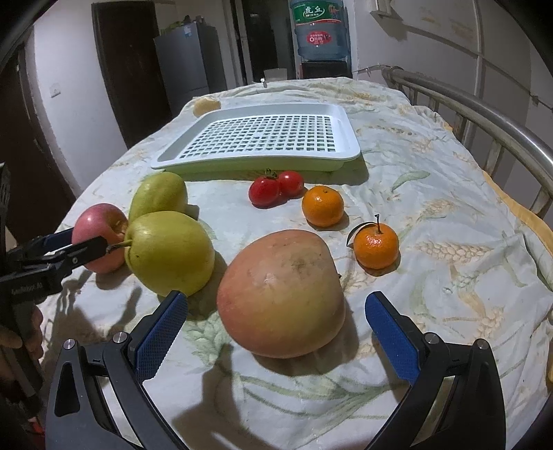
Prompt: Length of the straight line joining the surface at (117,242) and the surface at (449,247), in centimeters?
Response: 32.6 cm

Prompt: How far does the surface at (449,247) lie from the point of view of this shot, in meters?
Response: 0.151 m

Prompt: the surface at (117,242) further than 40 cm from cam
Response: no

